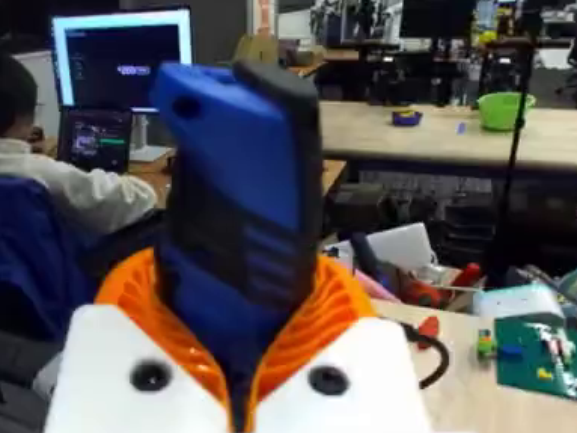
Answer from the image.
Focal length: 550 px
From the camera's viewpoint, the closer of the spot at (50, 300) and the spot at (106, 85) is the spot at (50, 300).
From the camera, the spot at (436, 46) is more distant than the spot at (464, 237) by 2.26 metres.
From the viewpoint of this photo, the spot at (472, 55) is 5.02 metres away.
